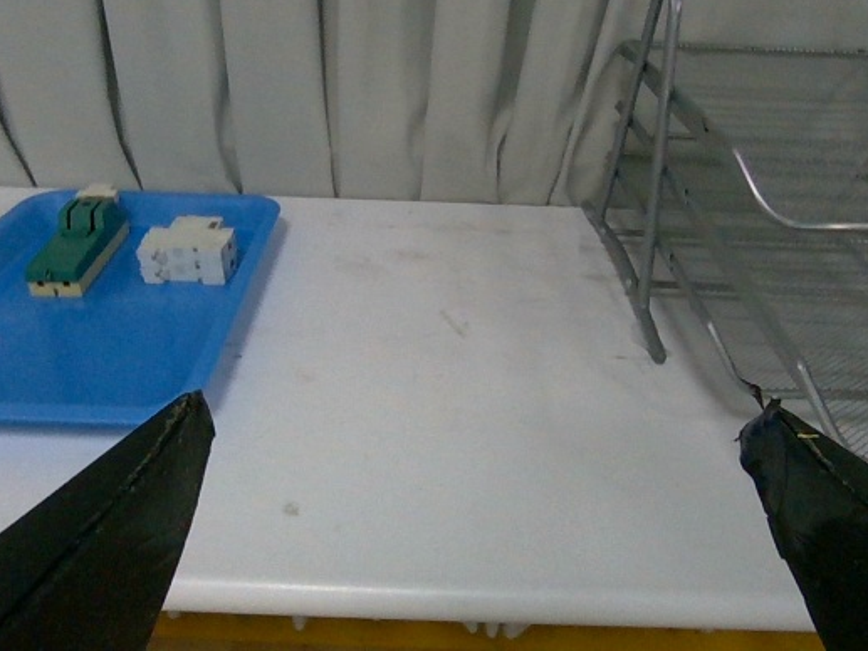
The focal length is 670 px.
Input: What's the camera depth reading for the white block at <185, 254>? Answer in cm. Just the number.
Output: 58.4
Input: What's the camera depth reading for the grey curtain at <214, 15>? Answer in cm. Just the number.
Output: 64.4
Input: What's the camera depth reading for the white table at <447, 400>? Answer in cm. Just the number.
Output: 48.6
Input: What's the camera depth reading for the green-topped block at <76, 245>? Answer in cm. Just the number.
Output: 59.2
